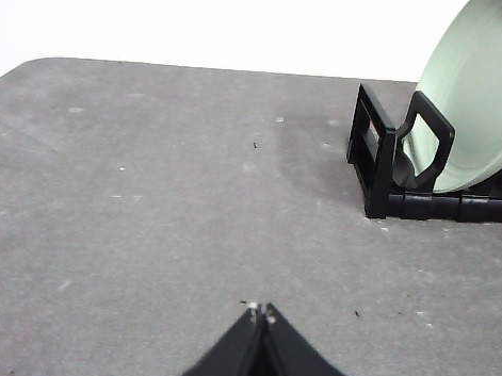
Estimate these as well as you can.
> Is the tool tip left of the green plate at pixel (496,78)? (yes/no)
Yes
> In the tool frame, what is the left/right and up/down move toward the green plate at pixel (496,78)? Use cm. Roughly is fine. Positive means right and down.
[20, -4]
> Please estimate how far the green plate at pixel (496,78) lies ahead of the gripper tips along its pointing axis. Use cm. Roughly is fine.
32
